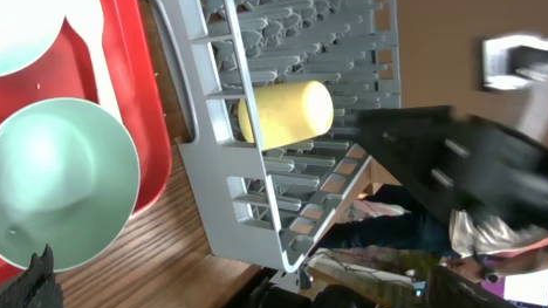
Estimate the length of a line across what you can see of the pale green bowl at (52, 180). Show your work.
Actual size ≈ 11.6 cm
Opposite edges: (18, 112), (92, 258)
Size in the image = √((92 - 18)² + (258 - 112)²) = 164 px
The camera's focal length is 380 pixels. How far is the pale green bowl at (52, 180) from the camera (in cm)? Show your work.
Depth = focal length × actual size / size in the image = 380 × 11.6 / 164 = 26.9 cm
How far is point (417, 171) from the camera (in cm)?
25.1
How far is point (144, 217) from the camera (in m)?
0.374
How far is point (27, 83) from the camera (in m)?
0.274
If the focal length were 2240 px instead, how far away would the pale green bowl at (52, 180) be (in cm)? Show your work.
Depth = focal length × actual size / size in the image = 2240 × 11.6 / 164 = 158.4 cm
